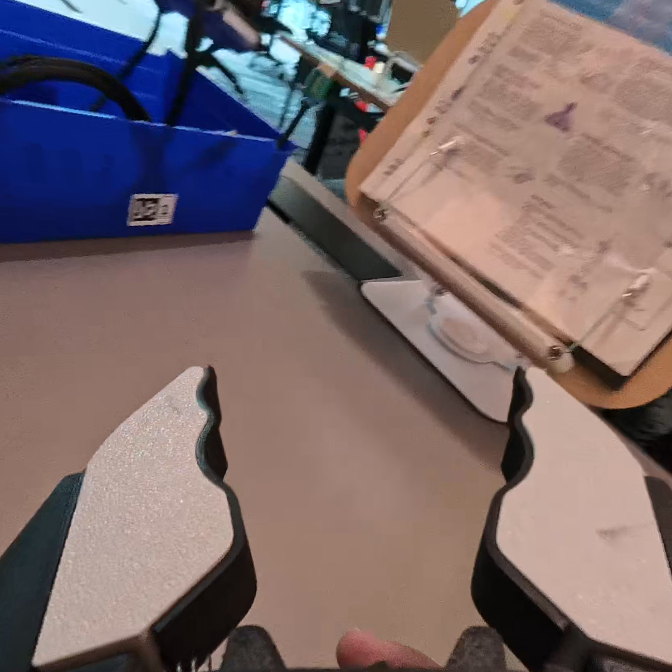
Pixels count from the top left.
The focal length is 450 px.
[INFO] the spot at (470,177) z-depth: 41 cm.
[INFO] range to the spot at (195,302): 38 cm.
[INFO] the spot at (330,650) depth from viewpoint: 20 cm.
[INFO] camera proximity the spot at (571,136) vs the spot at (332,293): The spot at (571,136).
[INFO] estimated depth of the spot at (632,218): 35 cm.
